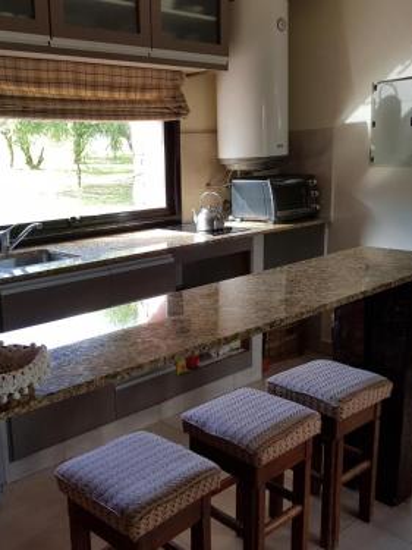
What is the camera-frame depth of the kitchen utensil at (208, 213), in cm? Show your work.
Edges: (208, 189), (208, 232)
True size parallel to the image plane ≈ 24.8 cm
Apparent size = 232 - 189 = 43 px
Focal length ≈ 560 px
Depth = focal length · true size / apparent size = 560 · 24.8 / 43 = 323.0 cm
